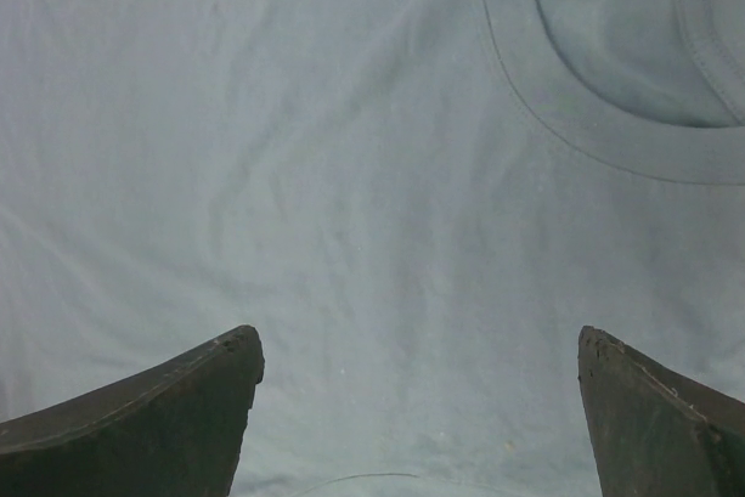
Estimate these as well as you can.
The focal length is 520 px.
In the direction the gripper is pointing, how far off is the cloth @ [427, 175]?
About 11.7 centimetres.

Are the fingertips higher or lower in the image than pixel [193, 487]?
Higher.

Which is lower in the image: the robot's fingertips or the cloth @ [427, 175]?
The robot's fingertips.

